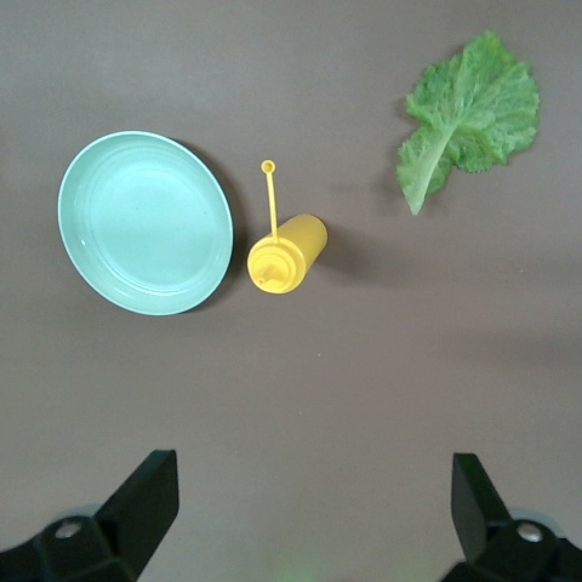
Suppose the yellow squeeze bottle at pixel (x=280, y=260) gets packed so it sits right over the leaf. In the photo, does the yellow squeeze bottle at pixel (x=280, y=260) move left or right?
Right

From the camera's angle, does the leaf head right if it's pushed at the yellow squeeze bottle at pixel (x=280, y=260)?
No

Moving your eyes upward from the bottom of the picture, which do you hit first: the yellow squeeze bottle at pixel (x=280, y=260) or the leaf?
The yellow squeeze bottle

